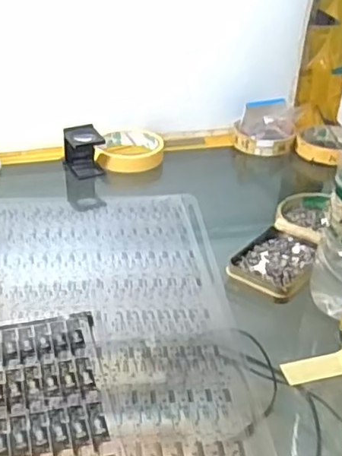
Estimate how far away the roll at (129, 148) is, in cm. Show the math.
Opposite edges: (94, 153), (164, 149)
Real size: about 8.8 cm
Size in the image = sqrt((164 - 94)^2 + (153 - 149)^2) = 70 px
Focal length: about 570 px
Depth = focal length * real size / size in the image = 570 * 8.8 / 70 = 71.7 cm
